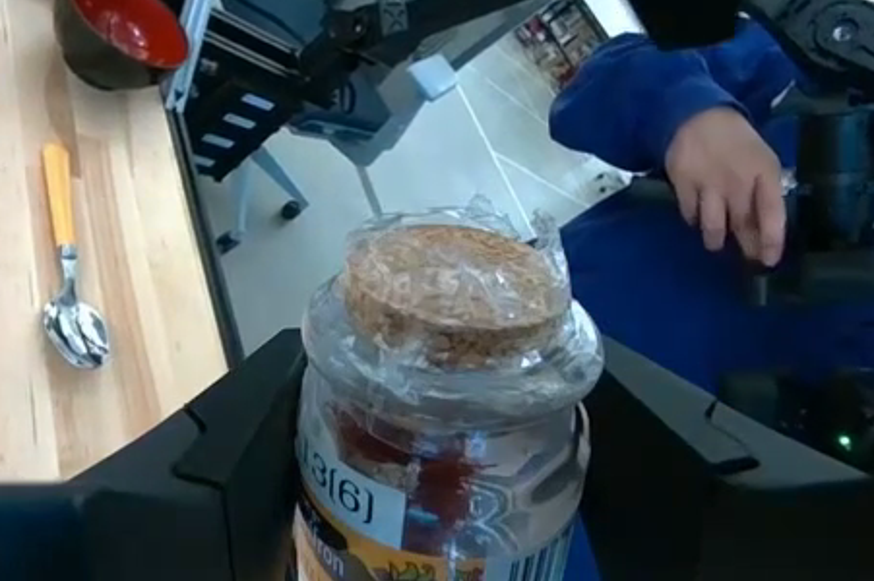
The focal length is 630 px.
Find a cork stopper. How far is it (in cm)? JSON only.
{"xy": [454, 293], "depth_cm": 7.5}
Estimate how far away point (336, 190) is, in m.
2.441
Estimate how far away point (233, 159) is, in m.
0.872
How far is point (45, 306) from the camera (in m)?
0.405
